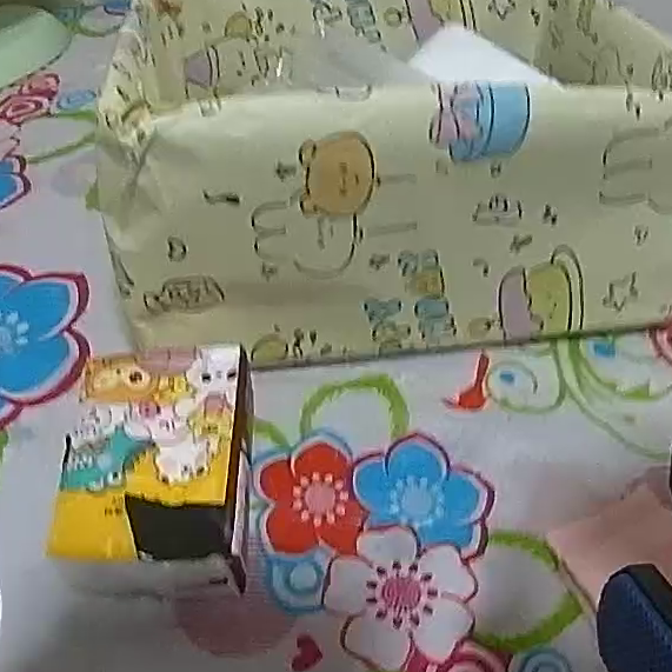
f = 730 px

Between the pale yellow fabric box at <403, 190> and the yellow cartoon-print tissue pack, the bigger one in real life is the pale yellow fabric box.
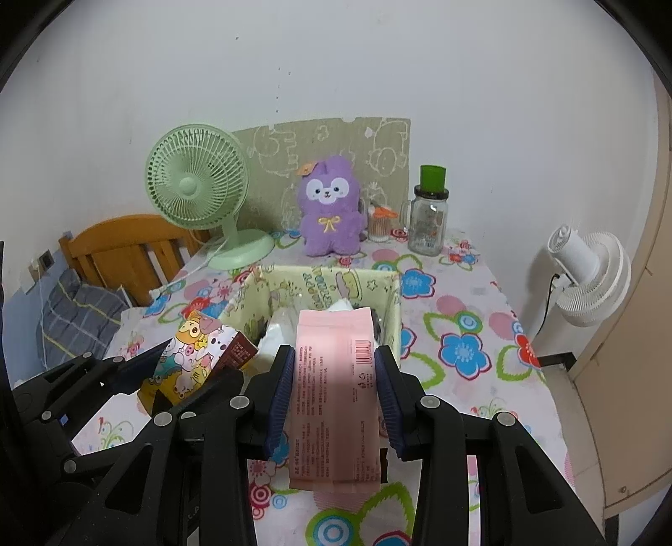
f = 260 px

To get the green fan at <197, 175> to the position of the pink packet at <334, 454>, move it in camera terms 24 centimetres right, 26 centimetres down and 28 centimetres back.
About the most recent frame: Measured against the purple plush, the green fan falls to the left in the image.
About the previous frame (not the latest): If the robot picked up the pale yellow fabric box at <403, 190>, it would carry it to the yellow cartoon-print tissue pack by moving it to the left in the frame.
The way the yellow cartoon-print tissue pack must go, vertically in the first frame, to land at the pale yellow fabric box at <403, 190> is up.
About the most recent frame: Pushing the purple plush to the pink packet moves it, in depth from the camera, closer
